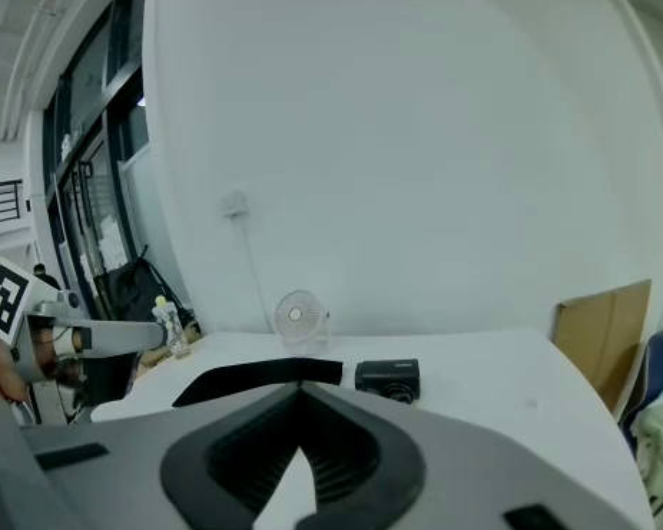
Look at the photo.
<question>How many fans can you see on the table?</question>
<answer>Just one</answer>
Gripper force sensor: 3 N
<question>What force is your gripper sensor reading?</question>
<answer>3 N</answer>
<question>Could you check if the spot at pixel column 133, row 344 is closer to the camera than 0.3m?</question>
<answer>Yes</answer>
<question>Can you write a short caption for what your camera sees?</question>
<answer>A small white fan and a black device sit on a white table against a plain wall.</answer>
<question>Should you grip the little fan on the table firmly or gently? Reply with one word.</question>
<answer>Gently</answer>
